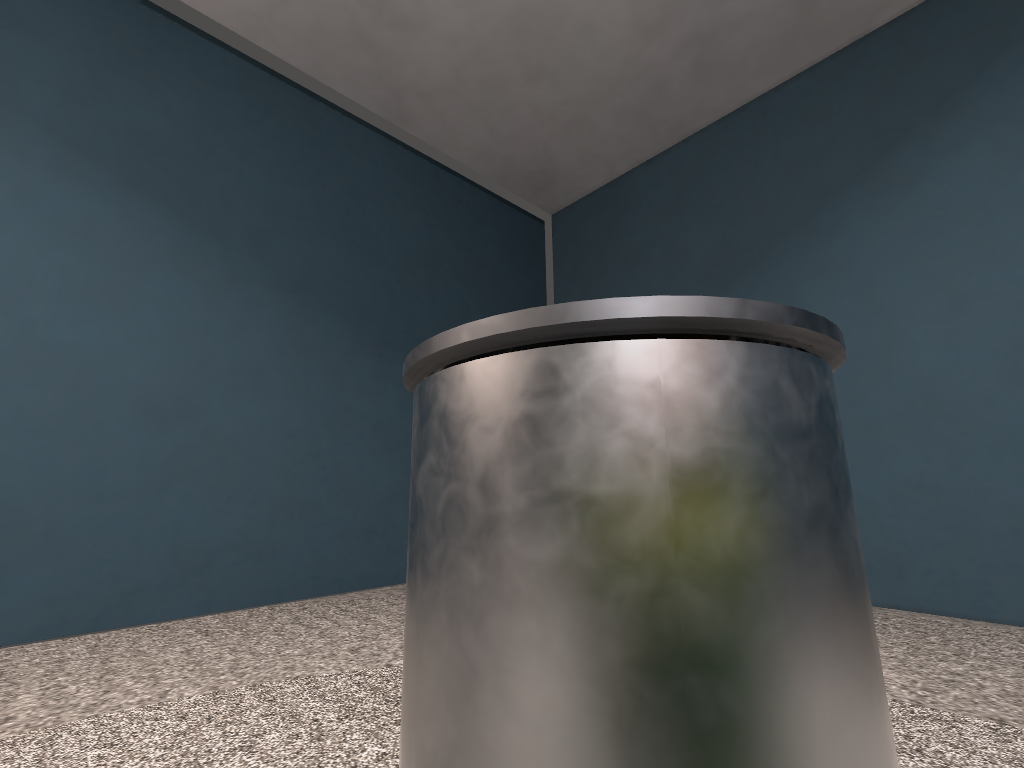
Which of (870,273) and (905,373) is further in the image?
(870,273)

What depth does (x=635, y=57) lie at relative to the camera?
12.140 feet

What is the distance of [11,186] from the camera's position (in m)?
2.682

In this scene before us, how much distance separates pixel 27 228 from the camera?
2.698m

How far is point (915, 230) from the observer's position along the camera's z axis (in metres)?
3.138

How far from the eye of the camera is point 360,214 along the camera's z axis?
166.49 inches

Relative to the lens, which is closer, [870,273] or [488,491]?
[488,491]

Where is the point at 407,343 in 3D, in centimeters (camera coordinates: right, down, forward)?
(-97.5, -37.8, 433.9)

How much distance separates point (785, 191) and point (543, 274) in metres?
2.799

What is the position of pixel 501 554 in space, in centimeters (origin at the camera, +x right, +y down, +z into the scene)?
(-1.2, 19.8, 54.0)

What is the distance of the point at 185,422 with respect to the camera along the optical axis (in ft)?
10.040

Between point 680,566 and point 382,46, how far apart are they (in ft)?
14.239

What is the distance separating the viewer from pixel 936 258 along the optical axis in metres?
3.037

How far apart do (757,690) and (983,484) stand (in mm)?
3404

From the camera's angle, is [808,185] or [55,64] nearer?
[55,64]

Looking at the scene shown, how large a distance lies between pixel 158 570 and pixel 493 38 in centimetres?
432.5

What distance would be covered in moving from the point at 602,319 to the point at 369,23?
13.218 feet

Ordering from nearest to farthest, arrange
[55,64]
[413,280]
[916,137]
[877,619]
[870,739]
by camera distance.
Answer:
[870,739]
[877,619]
[55,64]
[916,137]
[413,280]

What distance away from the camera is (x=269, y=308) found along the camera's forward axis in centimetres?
354.6

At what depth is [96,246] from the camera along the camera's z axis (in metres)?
2.899

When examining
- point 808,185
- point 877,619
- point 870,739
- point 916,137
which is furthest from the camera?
point 808,185

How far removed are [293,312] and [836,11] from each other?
15.072ft

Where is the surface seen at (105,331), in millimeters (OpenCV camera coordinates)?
(-2498, -323, 2859)
